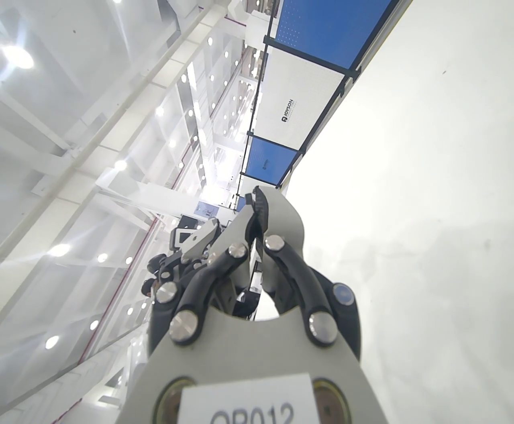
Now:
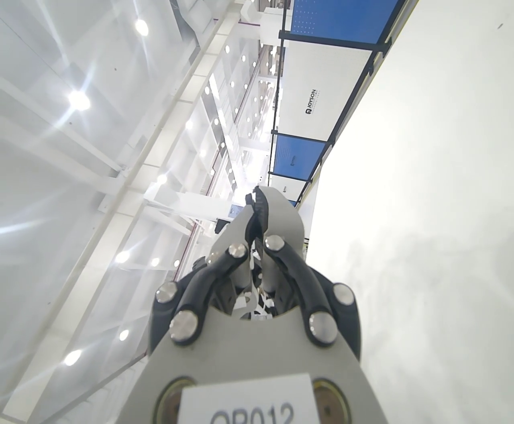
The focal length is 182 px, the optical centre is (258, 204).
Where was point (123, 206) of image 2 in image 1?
[66, 191]
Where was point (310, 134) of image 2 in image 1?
[284, 141]
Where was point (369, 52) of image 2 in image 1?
[342, 75]
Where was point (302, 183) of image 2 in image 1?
[272, 187]
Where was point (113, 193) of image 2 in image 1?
[56, 175]
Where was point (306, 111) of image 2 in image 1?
[282, 119]
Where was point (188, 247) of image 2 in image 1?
[144, 244]
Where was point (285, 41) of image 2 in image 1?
[269, 47]
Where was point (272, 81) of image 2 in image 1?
[252, 83]
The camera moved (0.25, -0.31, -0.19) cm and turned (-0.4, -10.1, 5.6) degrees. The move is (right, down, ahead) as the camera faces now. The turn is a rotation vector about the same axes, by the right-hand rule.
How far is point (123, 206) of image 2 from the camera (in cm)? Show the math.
Match in image 1: (66, 191)
Lens distortion: too large to triangulate
Depth: about 532.7 cm
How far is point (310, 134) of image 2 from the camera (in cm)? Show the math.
Match in image 1: (284, 141)
Lens distortion: small
With the camera's turn undone = (284, 141) rotated by (0.4, 10.1, -5.6) degrees = (311, 133)
Parallax in x = 311 - 310 = 1 px, too small to triangulate
Depth: about 292.0 cm
